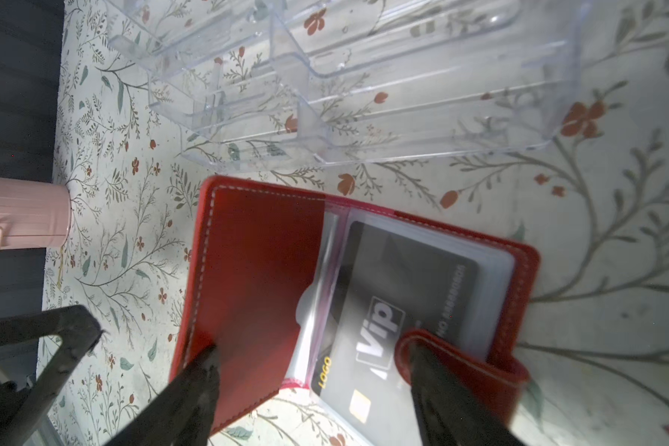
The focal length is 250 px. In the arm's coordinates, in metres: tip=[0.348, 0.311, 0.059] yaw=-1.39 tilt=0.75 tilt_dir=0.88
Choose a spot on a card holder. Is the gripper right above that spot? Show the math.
Card holder: pixel (257, 269)
Going straight down, the gripper lands at: (353, 335)
Error right in the picture: about -0.024 m
Error up in the picture: about 0.032 m
Picture right, in the arm's axes = (cos(yaw), sin(yaw)) = (cos(-1.39), sin(-1.39)) = (0.180, -0.984)
Picture up, in the arm's axes = (-sin(yaw), cos(yaw)) = (0.984, 0.180)
Move = error right * picture right + error up * picture up = -0.024 * (0.180, -0.984) + 0.032 * (0.984, 0.180) = (0.027, 0.029) m
New position = tip + move = (0.348, 0.311) + (0.027, 0.029) = (0.375, 0.340) m
Length of the move = sqrt(0.027^2 + 0.029^2) = 0.040 m
Lined up (within 0.02 m)? 0.040 >= 0.02, so no
